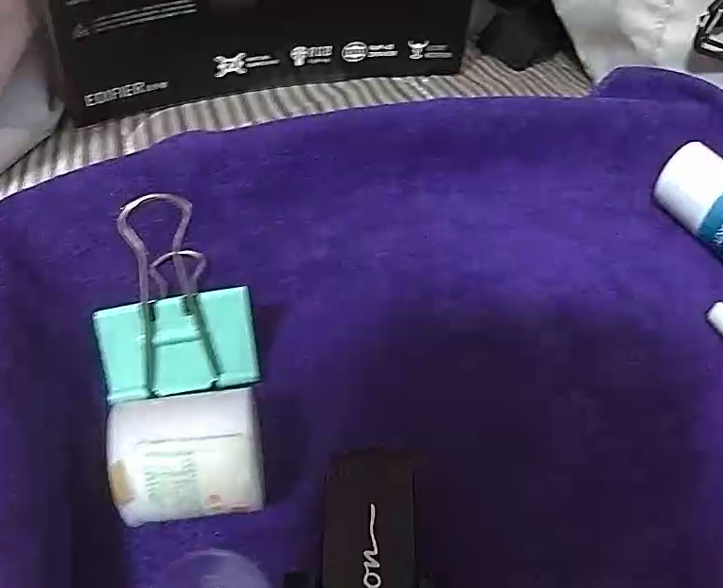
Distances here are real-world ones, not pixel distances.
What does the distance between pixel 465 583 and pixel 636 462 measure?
0.06 m

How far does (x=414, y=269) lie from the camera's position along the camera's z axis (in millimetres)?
191

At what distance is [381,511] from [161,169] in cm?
12.7

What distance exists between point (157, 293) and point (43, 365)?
0.153ft

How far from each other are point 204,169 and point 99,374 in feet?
0.24

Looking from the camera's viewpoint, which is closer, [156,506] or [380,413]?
[156,506]

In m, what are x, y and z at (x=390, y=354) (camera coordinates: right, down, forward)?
(0.008, 0.017, 0.166)

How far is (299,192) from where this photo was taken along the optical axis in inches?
7.74

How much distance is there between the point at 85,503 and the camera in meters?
0.12

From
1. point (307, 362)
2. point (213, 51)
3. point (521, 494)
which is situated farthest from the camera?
point (213, 51)

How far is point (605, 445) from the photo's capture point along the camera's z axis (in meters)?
0.15

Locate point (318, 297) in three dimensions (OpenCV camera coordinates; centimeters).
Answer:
(-1.3, 0.1, 18.0)

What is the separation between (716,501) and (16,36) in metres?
0.32

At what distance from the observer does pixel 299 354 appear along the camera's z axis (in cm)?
16.4

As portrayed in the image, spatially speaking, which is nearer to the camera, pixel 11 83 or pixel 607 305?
pixel 607 305

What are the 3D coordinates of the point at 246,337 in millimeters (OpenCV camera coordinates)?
(-30, 11, 153)

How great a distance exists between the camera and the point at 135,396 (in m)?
0.14

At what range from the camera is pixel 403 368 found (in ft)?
0.53

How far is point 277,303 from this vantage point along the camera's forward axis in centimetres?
17.7

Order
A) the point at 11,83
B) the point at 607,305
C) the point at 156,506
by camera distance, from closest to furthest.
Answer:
the point at 156,506 → the point at 607,305 → the point at 11,83

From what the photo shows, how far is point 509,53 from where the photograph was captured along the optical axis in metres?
0.34

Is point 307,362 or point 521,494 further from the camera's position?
point 307,362

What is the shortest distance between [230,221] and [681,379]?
0.512 ft
